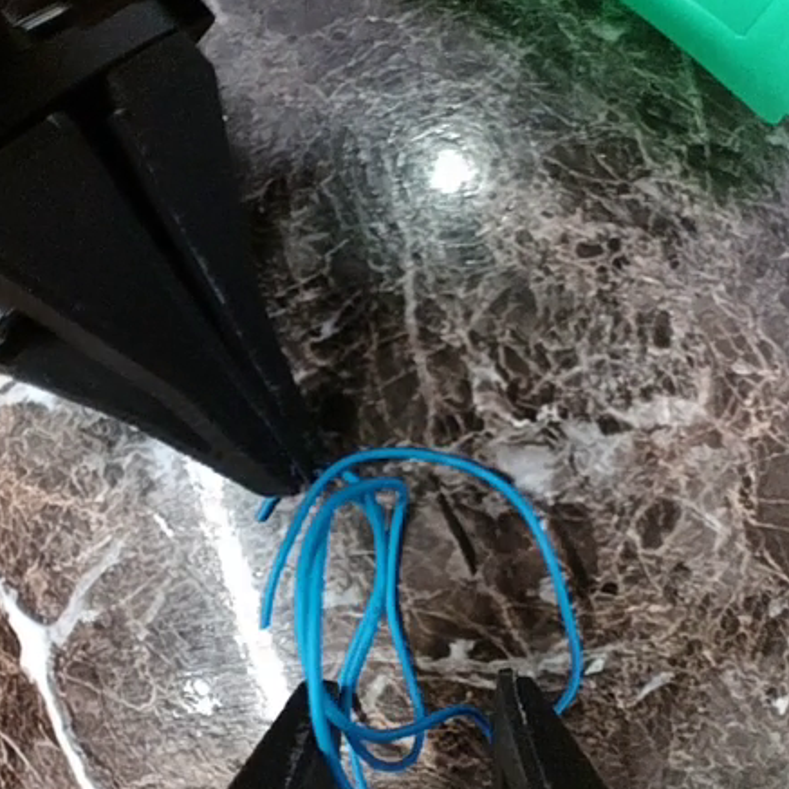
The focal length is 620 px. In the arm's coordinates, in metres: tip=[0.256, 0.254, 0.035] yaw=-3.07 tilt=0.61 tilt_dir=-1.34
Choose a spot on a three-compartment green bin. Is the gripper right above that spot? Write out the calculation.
Three-compartment green bin: at (766, 20)
Where the gripper would land: (431, 665)
Offset right in the image ~ 0.068 m
Offset up in the image ~ 0.116 m
Image right, in the arm's axes = (cos(yaw), sin(yaw)) = (cos(-3.07), sin(-3.07)) = (-0.997, -0.072)
Image up, in the arm's axes = (-sin(yaw), cos(yaw)) = (0.072, -0.997)
Move = offset right * image right + offset up * image up = 0.068 * (-0.997, -0.072) + 0.116 * (0.072, -0.997) = (-0.059, -0.121) m
New position = tip + move = (0.256, 0.254) + (-0.059, -0.121) = (0.197, 0.133) m
Distance to move = sqrt((-0.059)**2 + (-0.121)**2) = 0.135 m
Lined up (within 0.02 m)? 0.135 >= 0.02, so no
